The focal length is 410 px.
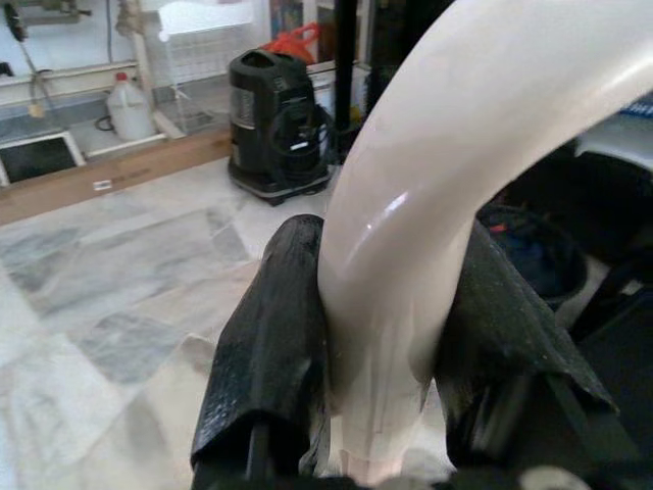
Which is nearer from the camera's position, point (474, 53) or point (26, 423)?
point (474, 53)

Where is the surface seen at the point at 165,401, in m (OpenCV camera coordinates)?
(-0.328, 0.336, 0.819)

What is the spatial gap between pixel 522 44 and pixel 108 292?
3.719 feet

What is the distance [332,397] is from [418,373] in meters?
0.02

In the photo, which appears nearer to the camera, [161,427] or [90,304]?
[161,427]

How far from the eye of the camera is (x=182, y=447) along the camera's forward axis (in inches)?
29.75

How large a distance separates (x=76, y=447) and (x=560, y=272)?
993mm

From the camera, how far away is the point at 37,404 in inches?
31.71

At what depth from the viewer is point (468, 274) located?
0.221 ft

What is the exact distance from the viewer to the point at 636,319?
0.78 m

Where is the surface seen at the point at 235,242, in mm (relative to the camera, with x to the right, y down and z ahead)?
(-270, 20, 1184)

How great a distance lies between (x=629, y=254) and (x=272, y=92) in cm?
94.1

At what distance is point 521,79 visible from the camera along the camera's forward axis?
0.209 feet

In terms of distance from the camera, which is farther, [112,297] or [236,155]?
[236,155]

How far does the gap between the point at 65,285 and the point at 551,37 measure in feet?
3.97

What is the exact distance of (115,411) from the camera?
800 millimetres

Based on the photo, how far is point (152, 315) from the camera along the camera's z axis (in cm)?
96.9

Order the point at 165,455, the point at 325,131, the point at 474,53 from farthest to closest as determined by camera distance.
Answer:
the point at 325,131
the point at 165,455
the point at 474,53

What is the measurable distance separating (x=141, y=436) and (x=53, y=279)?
52.3 centimetres

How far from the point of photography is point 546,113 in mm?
64

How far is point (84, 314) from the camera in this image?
965 millimetres

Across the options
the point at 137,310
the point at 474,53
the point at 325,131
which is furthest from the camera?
the point at 325,131

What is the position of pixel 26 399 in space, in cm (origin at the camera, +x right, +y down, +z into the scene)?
(-60.6, 33.0, 81.3)
